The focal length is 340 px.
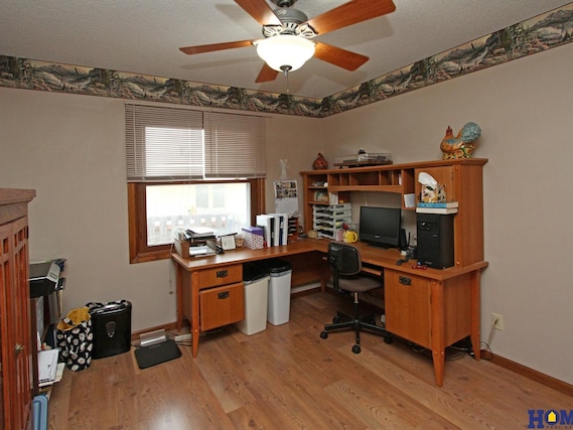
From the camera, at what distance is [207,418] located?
2.06 meters

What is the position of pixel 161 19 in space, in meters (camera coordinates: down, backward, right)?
(-1.21, -2.07, -0.78)

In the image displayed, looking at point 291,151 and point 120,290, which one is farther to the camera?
point 291,151

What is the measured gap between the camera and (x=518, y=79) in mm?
2417

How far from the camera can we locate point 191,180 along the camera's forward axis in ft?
11.0

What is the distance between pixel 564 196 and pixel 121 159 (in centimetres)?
340

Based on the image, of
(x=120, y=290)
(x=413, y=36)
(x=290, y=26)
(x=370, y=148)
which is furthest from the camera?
(x=370, y=148)

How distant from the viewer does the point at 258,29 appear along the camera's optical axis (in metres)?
2.25

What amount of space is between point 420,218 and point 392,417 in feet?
4.48

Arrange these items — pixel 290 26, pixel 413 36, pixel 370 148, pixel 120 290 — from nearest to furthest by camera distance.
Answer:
pixel 290 26
pixel 413 36
pixel 120 290
pixel 370 148

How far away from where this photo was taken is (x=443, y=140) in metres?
2.66

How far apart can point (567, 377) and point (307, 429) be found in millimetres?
1761

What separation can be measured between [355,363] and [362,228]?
1376 millimetres

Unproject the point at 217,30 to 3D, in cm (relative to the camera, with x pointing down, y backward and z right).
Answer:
(-123, -224, -46)

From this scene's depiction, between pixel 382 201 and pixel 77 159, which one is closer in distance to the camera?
pixel 77 159

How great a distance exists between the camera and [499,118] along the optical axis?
253cm

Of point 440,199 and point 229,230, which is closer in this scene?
point 440,199

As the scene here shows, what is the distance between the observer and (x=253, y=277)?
3.16 meters

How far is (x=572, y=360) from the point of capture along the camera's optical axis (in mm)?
2248

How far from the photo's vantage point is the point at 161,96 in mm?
3157

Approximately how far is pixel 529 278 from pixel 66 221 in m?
3.61

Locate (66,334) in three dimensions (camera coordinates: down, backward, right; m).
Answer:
(0.92, -2.54, -1.69)

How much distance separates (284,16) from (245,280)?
2.17m
